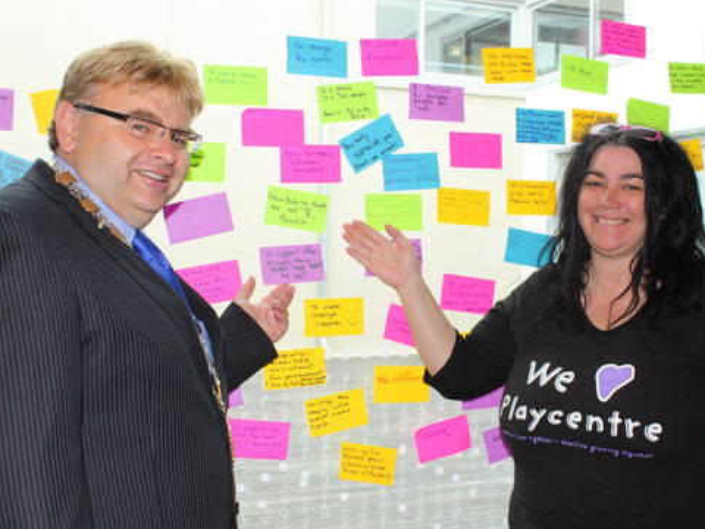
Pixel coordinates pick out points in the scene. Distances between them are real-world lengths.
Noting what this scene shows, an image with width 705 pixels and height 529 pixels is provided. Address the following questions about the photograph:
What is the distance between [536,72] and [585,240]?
23.5 inches

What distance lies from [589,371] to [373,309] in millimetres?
625

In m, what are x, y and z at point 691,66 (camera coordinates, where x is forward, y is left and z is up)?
(1.96, -1.08, 0.63)

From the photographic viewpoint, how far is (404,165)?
1.72 m

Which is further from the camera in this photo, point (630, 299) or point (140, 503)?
point (630, 299)

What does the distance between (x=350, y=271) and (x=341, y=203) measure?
18cm

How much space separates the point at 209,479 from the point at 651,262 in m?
1.03

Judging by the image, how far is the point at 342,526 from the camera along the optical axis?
1.75 m

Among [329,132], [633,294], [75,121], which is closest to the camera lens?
[75,121]

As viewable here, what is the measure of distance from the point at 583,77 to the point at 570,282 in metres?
0.75

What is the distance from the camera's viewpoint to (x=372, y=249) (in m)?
1.54

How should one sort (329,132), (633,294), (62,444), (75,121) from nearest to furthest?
(62,444)
(75,121)
(633,294)
(329,132)

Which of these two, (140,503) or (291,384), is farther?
(291,384)

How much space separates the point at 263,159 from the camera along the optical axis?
5.34 feet

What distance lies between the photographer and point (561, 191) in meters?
1.55

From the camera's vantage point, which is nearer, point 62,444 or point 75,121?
point 62,444

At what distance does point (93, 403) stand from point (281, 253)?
32.3 inches

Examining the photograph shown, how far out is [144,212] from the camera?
3.63ft

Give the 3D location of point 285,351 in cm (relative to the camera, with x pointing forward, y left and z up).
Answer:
(166, 18, -23)

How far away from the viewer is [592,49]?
74.7 inches

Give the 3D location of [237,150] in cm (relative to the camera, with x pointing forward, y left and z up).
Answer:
(161, 30, 29)

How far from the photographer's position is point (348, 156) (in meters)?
1.68

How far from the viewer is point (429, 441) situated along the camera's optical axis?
5.87 ft
